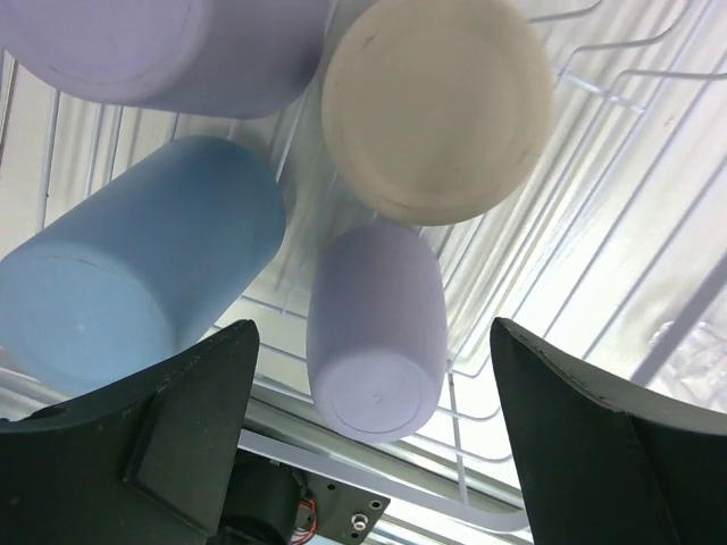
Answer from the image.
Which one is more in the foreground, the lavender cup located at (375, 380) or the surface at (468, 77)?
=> the surface at (468, 77)
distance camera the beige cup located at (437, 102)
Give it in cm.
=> about 11.3 centimeters
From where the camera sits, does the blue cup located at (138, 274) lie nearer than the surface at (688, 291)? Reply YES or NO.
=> YES
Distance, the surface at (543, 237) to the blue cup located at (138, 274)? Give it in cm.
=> about 23.5 centimeters
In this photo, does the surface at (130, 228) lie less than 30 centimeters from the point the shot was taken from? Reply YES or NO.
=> YES
